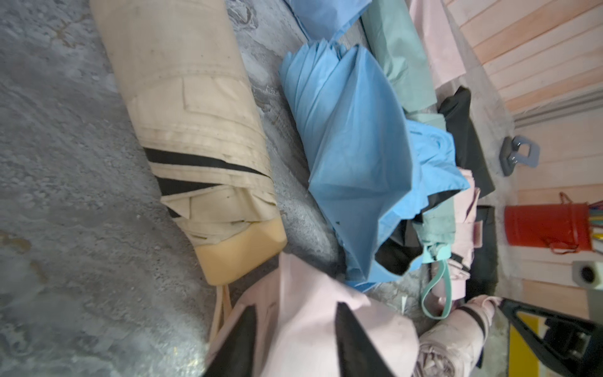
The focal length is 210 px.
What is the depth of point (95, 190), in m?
0.10
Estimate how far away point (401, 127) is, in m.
0.11
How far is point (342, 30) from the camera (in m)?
0.17
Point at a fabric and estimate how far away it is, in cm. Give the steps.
Position in the image: (170, 42)
Endpoints: (143, 147), (255, 107)
Size in the image = √((255 - 143)² + (147 - 107)²) = 119 px
Physical size ≈ 5.6 cm
Distance from the camera = focal length · physical size / size in the image = 210 · 5.6 / 119 = 9.9 cm
